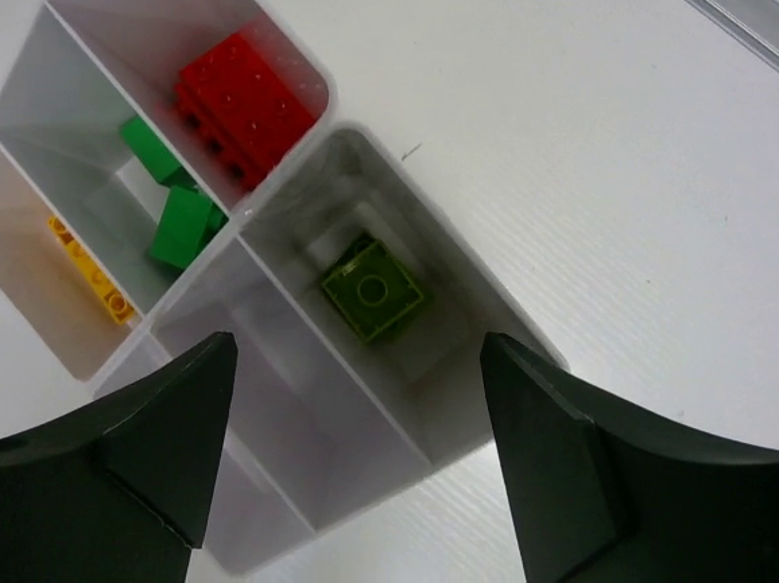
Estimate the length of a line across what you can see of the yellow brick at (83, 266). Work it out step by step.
Real span: about 6.3 cm
Edges: (47, 222), (128, 321)
Span in pixels = sqrt((128 - 47)^2 + (321 - 222)^2) = 128 px
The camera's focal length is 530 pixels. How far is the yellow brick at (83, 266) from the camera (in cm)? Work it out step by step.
Distance = focal length * real span / span in pixels = 530 * 6.3 / 128 = 26.1 cm
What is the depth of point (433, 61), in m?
0.274
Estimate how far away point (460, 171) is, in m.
0.272
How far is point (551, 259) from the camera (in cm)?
27.0
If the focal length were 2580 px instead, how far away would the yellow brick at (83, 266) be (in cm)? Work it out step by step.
Distance = focal length * real span / span in pixels = 2580 * 6.3 / 128 = 127.0 cm
